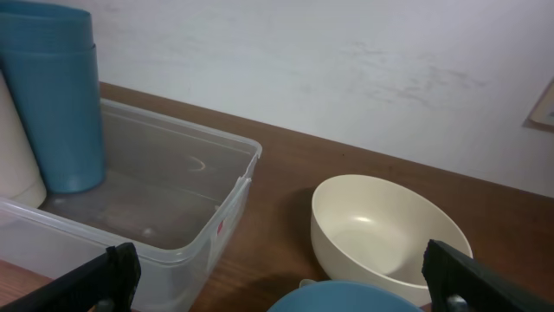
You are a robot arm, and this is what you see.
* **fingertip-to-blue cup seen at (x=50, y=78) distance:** 29.1 centimetres
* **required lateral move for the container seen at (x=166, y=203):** Left
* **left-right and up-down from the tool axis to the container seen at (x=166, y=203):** 14.0 centimetres to the left; 13.4 centimetres down
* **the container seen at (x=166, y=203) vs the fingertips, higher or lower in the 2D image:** Higher
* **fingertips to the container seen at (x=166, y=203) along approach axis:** 22.8 centimetres
